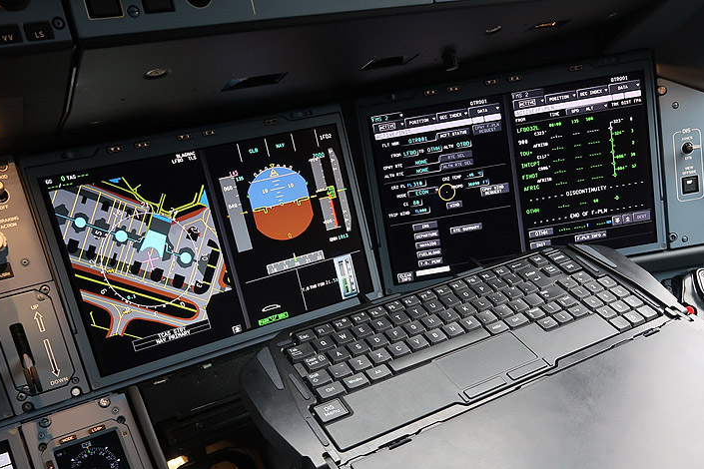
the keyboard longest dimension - 32.3 centimetres
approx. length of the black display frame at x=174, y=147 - 31.9 centimetres
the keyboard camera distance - 71.5 centimetres
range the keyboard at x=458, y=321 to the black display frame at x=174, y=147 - 33.3 centimetres
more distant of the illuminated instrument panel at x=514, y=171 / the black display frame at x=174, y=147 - the illuminated instrument panel
